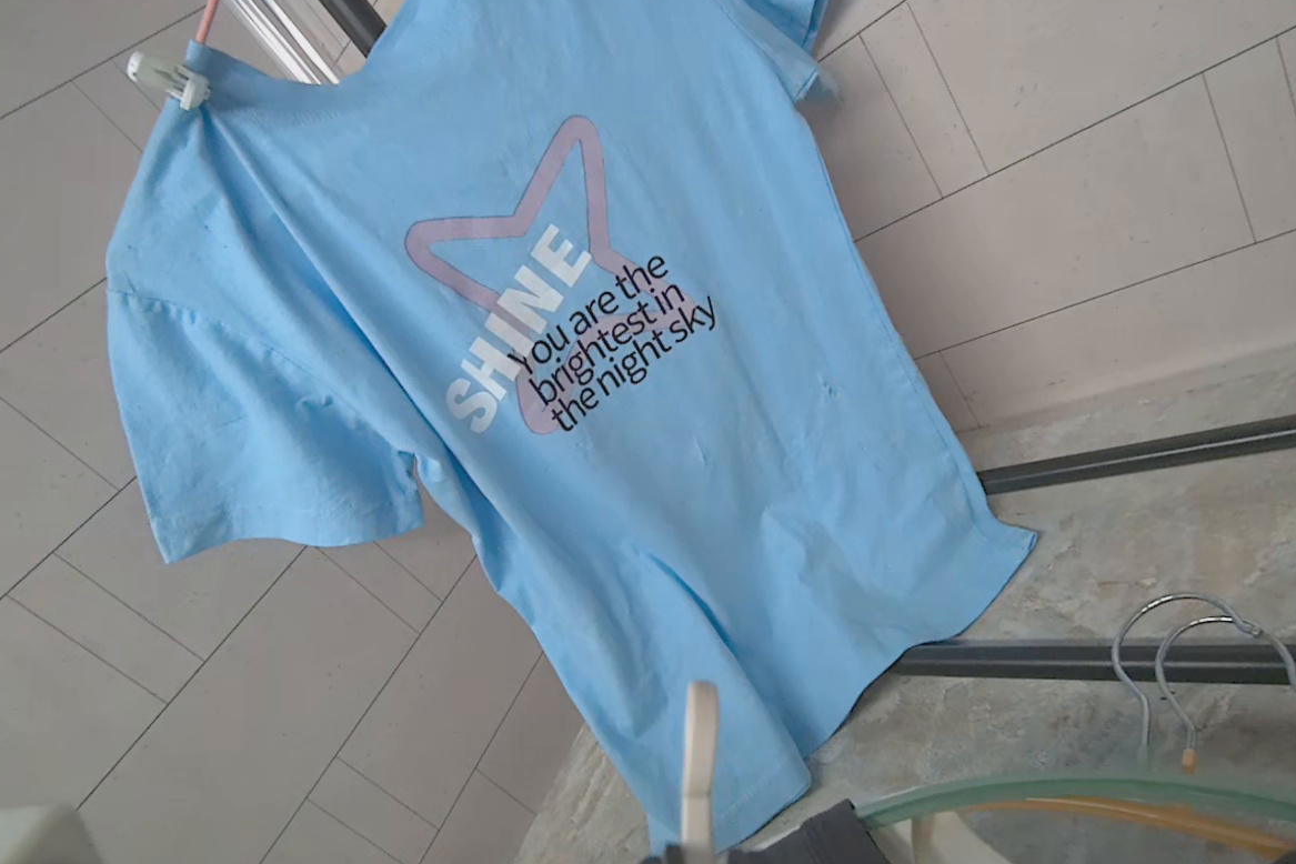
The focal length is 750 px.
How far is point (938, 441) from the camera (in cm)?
57.1
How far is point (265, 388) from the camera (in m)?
0.436
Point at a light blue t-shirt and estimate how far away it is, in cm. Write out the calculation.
Location: (504, 265)
Endpoints: (343, 82), (909, 644)
Apparent size = sqrt((909 - 343)**2 + (644 - 82)**2) = 798 px
Actual size ~ 50.8 cm
Depth = focal length * actual size / apparent size = 750 * 50.8 / 798 = 47.7 cm
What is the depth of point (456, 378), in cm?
46.7
